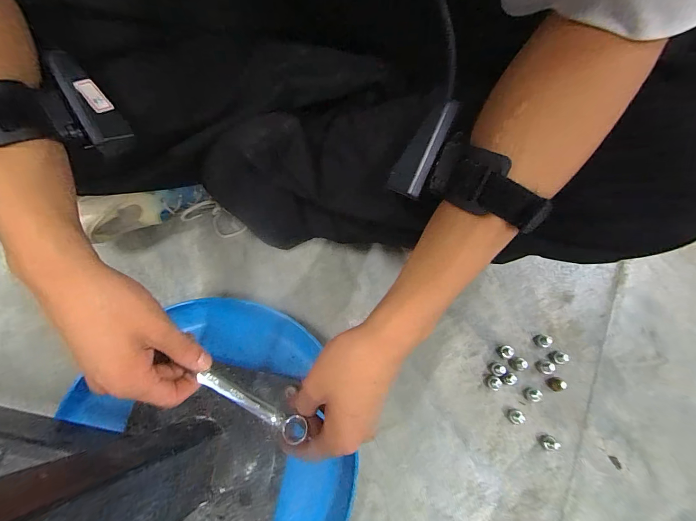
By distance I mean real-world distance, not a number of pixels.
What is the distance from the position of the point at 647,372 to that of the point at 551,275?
0.448 feet

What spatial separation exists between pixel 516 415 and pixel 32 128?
1.523 ft

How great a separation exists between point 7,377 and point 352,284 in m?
0.39

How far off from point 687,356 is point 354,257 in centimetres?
39.1

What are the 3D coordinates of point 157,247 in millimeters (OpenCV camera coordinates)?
(-231, -16, 386)

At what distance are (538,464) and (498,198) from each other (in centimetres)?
30.1

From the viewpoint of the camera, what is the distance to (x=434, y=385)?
34.4 cm

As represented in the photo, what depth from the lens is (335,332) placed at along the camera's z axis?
36.0 centimetres

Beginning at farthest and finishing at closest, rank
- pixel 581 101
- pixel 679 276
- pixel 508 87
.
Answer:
pixel 679 276 → pixel 508 87 → pixel 581 101

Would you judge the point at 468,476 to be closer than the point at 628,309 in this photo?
Yes

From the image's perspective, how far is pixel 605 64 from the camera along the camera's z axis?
16.4 centimetres

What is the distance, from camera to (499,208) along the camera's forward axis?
0.605 feet

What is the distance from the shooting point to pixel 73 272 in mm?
200

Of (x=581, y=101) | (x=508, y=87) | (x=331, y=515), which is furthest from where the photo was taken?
(x=331, y=515)

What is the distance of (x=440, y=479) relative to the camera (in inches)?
12.55

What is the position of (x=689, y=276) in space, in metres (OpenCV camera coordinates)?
(0.409, 0.020, 0.381)

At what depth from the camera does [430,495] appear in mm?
314

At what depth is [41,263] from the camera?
0.636 ft

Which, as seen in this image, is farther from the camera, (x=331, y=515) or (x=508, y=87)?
(x=331, y=515)

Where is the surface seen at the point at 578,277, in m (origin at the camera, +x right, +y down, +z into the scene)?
(0.278, 0.021, 0.382)

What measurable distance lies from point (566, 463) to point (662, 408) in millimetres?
119

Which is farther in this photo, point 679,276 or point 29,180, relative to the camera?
point 679,276

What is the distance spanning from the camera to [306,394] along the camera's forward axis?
0.756 feet
